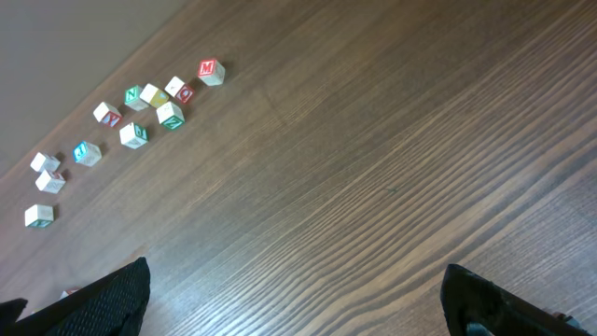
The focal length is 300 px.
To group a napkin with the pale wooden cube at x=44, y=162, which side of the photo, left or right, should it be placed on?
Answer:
Left
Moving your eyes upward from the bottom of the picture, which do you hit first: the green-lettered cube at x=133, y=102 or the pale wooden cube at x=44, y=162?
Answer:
The pale wooden cube
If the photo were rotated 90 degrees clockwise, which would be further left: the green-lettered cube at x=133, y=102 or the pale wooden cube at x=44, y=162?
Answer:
The pale wooden cube
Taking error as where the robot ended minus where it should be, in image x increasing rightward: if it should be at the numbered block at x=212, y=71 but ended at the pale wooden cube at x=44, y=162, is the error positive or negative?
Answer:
Negative
